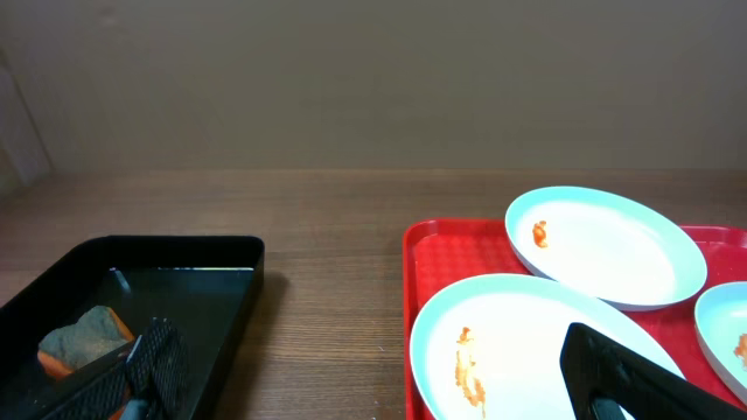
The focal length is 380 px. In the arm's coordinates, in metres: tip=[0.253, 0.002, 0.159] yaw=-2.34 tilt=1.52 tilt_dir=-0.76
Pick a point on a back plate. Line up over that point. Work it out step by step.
Back plate: at (607, 246)
Spot straight below the gripper: below the image
Offset right in the image ≈ 0.250 m
Offset up in the image ≈ 0.270 m
Image right, in the arm's axes = (cos(yaw), sin(yaw)) = (cos(-2.34), sin(-2.34)) = (-0.696, -0.718)
Image up, in the arm's axes = (-sin(yaw), cos(yaw)) = (0.718, -0.696)
Move = offset right · image right + offset up · image up = 0.250 · (-0.696, -0.718) + 0.270 · (0.718, -0.696) = (0.020, -0.367) m
New position = tip + move = (0.253, 0.002) + (0.020, -0.367) = (0.273, -0.365) m
Distance to move = √(0.020² + (-0.367)²) = 0.368 m
Lined up to begin with (within 0.02 m)? 0.368 ≥ 0.02, so no
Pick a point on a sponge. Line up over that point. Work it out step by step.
Sponge: at (75, 338)
Spot straight below the gripper: below the image
Offset right in the image ≈ -0.216 m
Offset up in the image ≈ 0.124 m
Image right, in the arm's axes = (cos(yaw), sin(yaw)) = (cos(-2.34), sin(-2.34)) = (-0.696, -0.718)
Image up, in the arm's axes = (-sin(yaw), cos(yaw)) = (0.718, -0.696)
Move = offset right · image right + offset up · image up = -0.216 · (-0.696, -0.718) + 0.124 · (0.718, -0.696) = (0.239, 0.069) m
New position = tip + move = (0.253, 0.002) + (0.239, 0.069) = (0.492, 0.071) m
Distance to move = √(0.239² + 0.069²) = 0.249 m
Lined up to begin with (within 0.02 m)? 0.249 ≥ 0.02, so no
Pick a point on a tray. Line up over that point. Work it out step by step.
Tray: at (426, 270)
Spot straight below the gripper: below the image
Offset right in the image ≈ 0.053 m
Offset up in the image ≈ 0.243 m
Image right, in the arm's axes = (cos(yaw), sin(yaw)) = (cos(-2.34), sin(-2.34)) = (-0.696, -0.718)
Image up, in the arm's axes = (-sin(yaw), cos(yaw)) = (0.718, -0.696)
Move = offset right · image right + offset up · image up = 0.053 · (-0.696, -0.718) + 0.243 · (0.718, -0.696) = (0.138, -0.207) m
New position = tip + move = (0.253, 0.002) + (0.138, -0.207) = (0.391, -0.205) m
Distance to move = √(0.138² + (-0.207)²) = 0.249 m
Lined up to begin with (within 0.02 m)? 0.249 ≥ 0.02, so no
